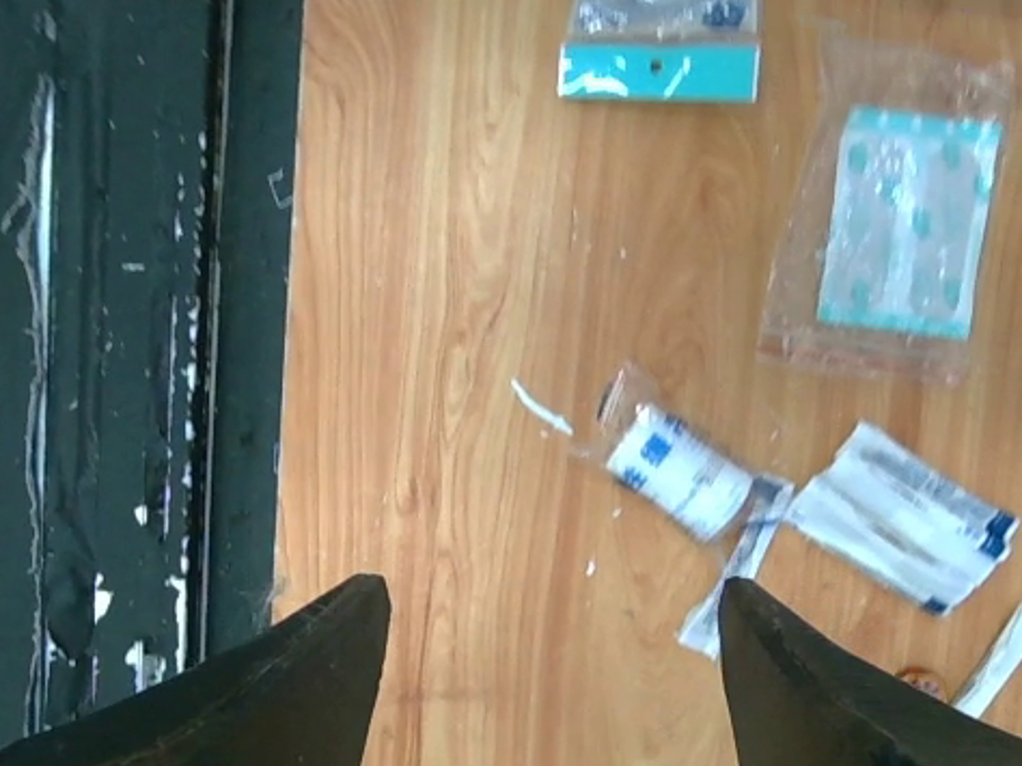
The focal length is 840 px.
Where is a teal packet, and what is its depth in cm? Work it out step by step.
Pixel: (658, 39)
Endpoints: (565, 38), (757, 38)
Size in the image = 757 - 565 = 192 px
Real size ≈ 7.6 cm
Distance from the camera = focal length · real size / size in the image = 840 · 7.6 / 192 = 33.2 cm
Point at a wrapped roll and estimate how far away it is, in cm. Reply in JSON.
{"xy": [675, 467], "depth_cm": 32.9}
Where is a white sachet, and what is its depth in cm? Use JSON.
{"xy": [906, 512], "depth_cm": 35.2}
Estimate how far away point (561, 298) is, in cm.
35.3
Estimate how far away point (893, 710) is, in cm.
8.7
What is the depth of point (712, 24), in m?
0.328
